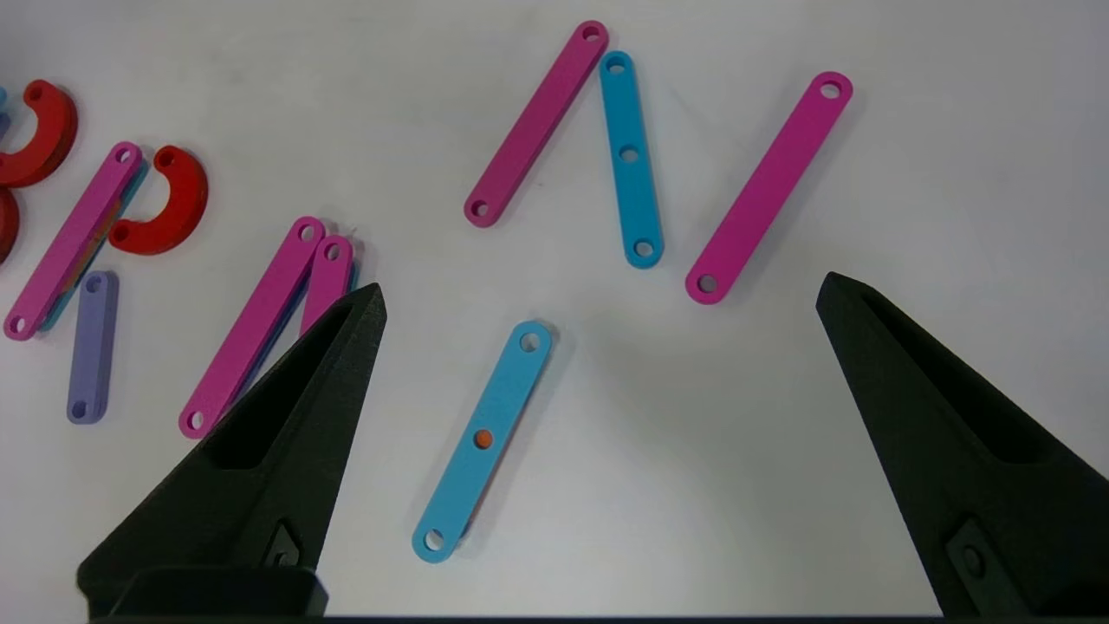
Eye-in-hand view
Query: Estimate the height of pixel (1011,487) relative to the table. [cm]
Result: approximately 18.5 centimeters
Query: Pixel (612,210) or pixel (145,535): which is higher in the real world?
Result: pixel (145,535)
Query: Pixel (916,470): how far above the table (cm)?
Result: approximately 16.7 centimeters
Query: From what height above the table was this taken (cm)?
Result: approximately 26.9 centimeters
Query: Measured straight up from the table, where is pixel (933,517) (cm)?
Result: approximately 16.9 centimeters
